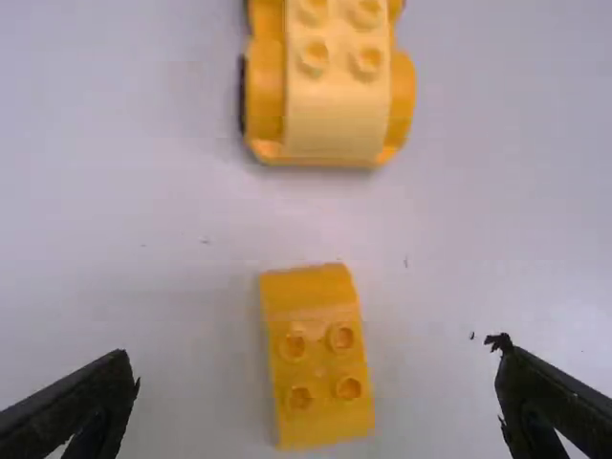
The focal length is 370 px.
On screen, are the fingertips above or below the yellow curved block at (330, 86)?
below
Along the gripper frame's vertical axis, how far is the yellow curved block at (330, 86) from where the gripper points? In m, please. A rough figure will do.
0.06 up
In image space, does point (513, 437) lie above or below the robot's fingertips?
below
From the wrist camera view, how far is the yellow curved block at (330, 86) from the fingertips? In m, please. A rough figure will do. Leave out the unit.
0.08
